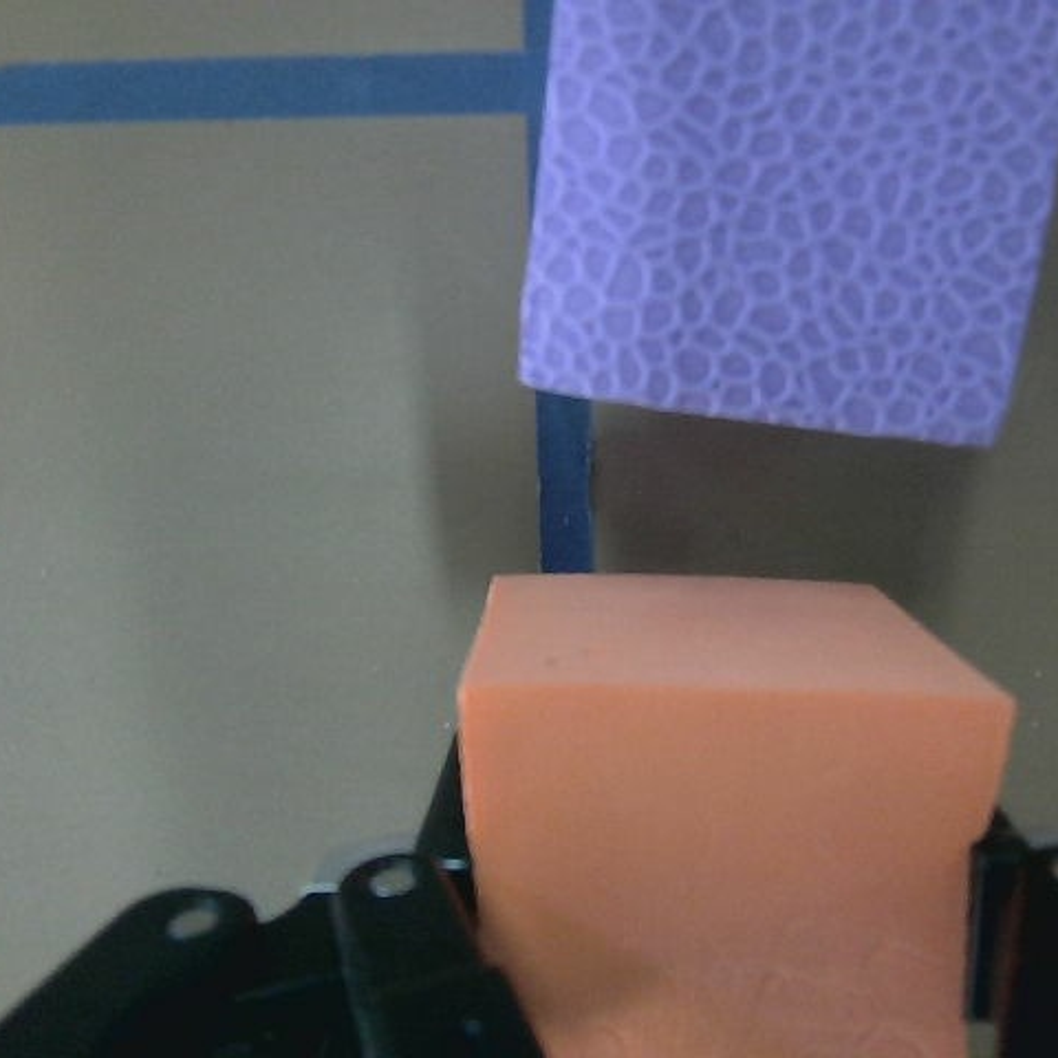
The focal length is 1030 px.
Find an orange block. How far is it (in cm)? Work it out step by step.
Location: (730, 781)
Endpoints: (468, 816), (988, 816)
Size in pixels = 988 - 468 = 520 px
Physical size ≈ 5.6 cm
Depth = focal length * physical size / size in pixels = 1030 * 5.6 / 520 = 11.1 cm
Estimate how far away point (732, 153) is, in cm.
11.3
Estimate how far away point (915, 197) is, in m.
0.115
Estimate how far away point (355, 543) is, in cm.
19.5
